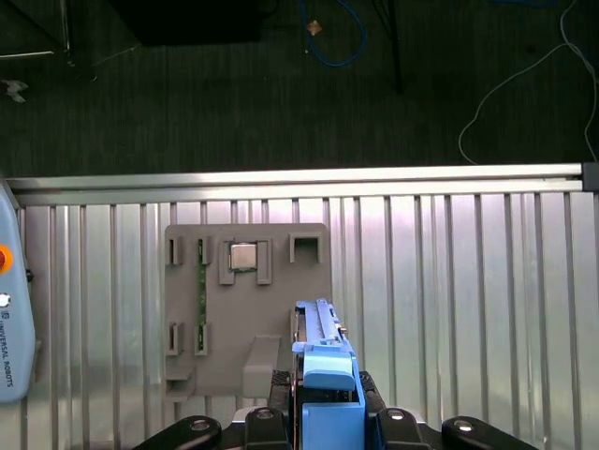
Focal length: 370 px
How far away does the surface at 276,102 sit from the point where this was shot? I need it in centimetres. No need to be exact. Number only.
130
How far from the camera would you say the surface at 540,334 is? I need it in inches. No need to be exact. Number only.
19
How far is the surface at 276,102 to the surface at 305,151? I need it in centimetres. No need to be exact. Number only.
20
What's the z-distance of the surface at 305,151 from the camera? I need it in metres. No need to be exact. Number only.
1.30
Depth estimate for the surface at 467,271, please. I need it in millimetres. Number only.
481
